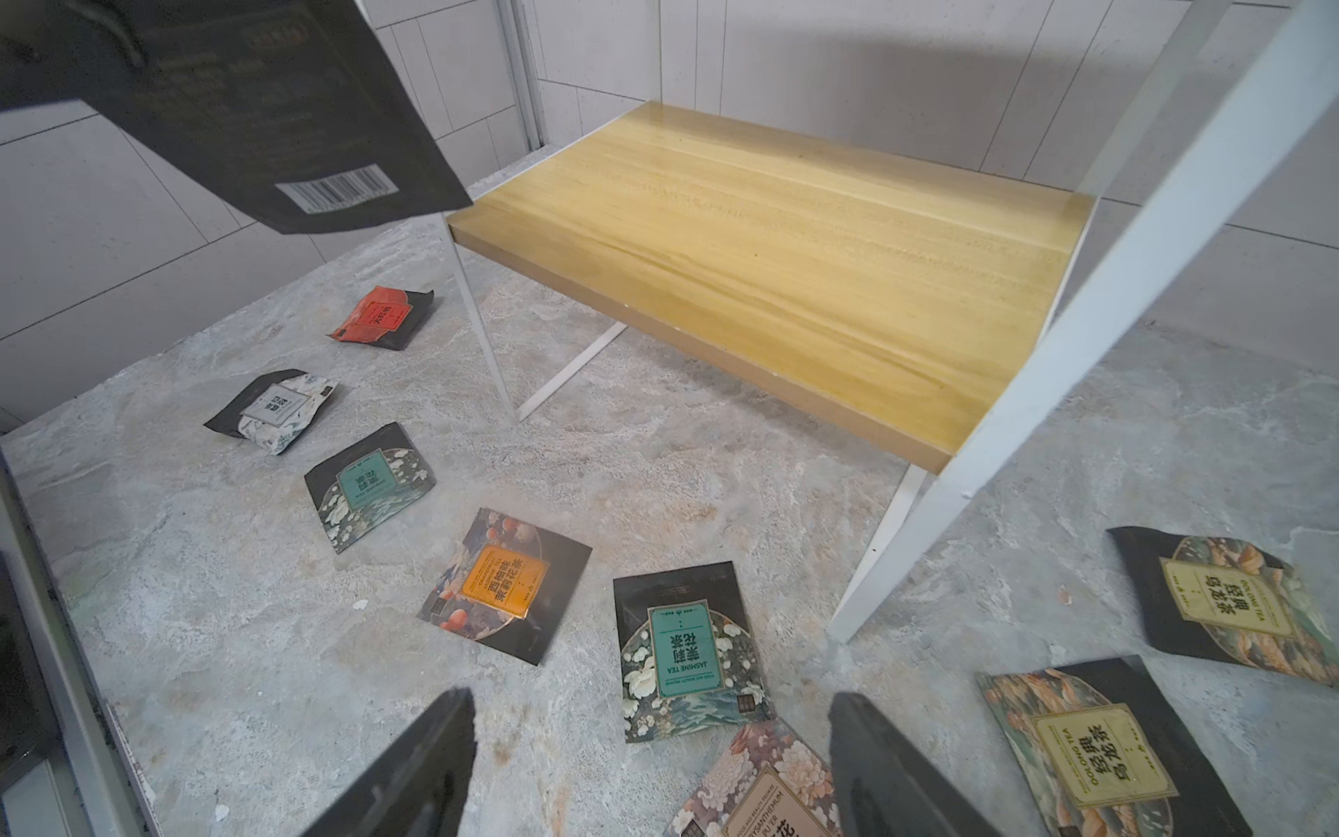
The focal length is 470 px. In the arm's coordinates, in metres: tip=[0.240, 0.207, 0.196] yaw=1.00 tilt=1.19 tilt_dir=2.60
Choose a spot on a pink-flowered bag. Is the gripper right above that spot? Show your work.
Pink-flowered bag: pixel (761, 790)
Spot straight below the gripper: (680, 819)
Error right in the image: about 0.041 m
Error up in the image: about 0.010 m
Image right, in the arm's axes = (cos(yaw), sin(yaw)) = (cos(1.00), sin(1.00)) = (0.540, 0.841)
Image up, in the arm's axes = (-sin(yaw), cos(yaw)) = (-0.841, 0.540)
Move = error right * image right + error up * image up = 0.041 * (0.540, 0.841) + 0.010 * (-0.841, 0.540) = (0.014, 0.040) m
New position = tip + move = (0.240, 0.207) + (0.014, 0.040) = (0.254, 0.247) m
Distance to move = sqrt(0.014^2 + 0.040^2) = 0.042 m
Lined up (within 0.02 m)? 0.042 >= 0.02, so no
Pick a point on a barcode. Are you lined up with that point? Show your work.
Barcode: pixel (338, 189)
Spot straight below the gripper: (680, 819)
Error right in the image: about -0.121 m
Error up in the image: about 0.167 m
Image right, in the arm's axes = (cos(yaw), sin(yaw)) = (cos(1.00), sin(1.00)) = (0.540, 0.841)
Image up, in the arm's axes = (-sin(yaw), cos(yaw)) = (-0.841, 0.540)
Move = error right * image right + error up * image up = -0.121 * (0.540, 0.841) + 0.167 * (-0.841, 0.540) = (-0.206, -0.012) m
New position = tip + move = (0.240, 0.207) + (-0.206, -0.012) = (0.034, 0.195) m
Distance to move = sqrt((-0.206)^2 + (-0.012)^2) = 0.206 m
Lined up (within 0.02 m)? 0.206 >= 0.02, so no
